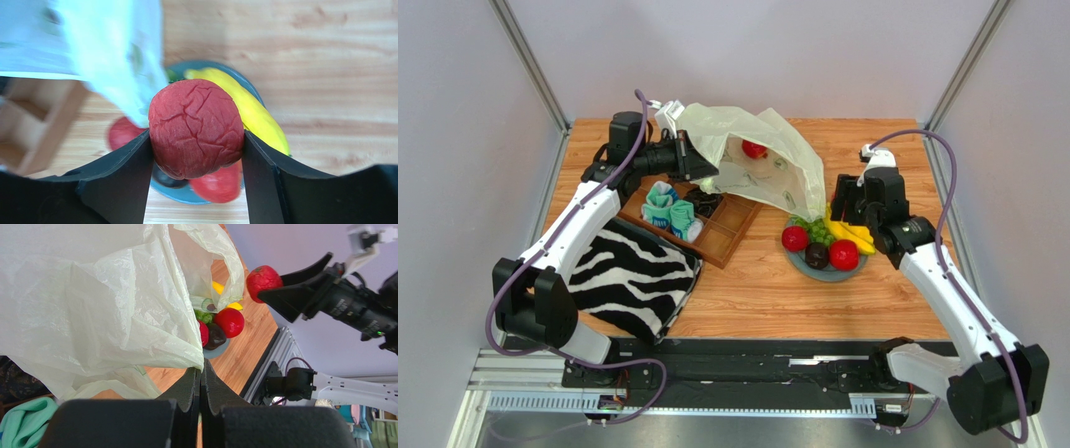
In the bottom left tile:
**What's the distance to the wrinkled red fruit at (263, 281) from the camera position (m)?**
0.367 metres or so.

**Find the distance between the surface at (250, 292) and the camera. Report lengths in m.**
Around 0.388 metres.

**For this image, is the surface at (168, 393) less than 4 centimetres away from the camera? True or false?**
false

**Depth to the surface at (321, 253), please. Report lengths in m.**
That's 0.639 metres.

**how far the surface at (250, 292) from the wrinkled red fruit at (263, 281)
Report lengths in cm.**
roughly 3.2 centimetres

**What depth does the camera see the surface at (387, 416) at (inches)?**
Looks like 119.8 inches.

